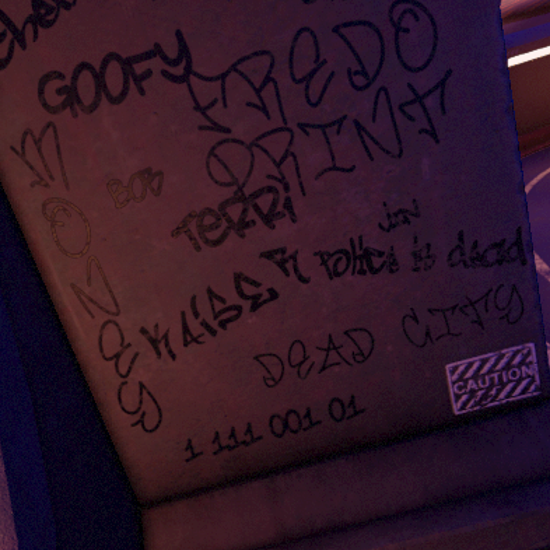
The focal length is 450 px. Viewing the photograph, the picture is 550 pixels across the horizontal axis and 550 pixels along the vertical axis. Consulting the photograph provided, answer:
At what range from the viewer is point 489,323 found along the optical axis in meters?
4.66

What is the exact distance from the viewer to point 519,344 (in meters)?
4.75

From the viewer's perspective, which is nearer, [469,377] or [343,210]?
[343,210]

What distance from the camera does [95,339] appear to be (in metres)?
4.33

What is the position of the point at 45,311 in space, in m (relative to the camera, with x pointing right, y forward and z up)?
(-2.16, 4.02, -0.34)

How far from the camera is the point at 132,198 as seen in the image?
13.1ft

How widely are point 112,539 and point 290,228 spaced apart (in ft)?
11.0

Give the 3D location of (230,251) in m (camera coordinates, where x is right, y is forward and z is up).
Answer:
(-0.44, 4.22, 0.23)

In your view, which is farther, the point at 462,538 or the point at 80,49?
the point at 462,538

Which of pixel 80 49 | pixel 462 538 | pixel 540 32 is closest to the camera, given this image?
pixel 80 49

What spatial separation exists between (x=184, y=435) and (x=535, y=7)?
1838 inches

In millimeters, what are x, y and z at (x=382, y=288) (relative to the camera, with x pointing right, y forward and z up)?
(1021, 4461, -132)

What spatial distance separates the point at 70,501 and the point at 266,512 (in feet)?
6.78

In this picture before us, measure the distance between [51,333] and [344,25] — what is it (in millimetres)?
3757

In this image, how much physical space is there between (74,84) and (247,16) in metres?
1.58

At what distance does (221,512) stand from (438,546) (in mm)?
2144

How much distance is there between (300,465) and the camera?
195 inches

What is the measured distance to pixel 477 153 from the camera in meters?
4.19

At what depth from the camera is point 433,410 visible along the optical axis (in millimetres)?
4877

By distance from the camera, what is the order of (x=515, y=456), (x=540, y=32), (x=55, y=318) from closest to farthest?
1. (x=55, y=318)
2. (x=515, y=456)
3. (x=540, y=32)

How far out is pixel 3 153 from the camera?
3.79 m

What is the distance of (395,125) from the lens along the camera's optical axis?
4053 mm

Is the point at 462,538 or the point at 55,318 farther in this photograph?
the point at 462,538
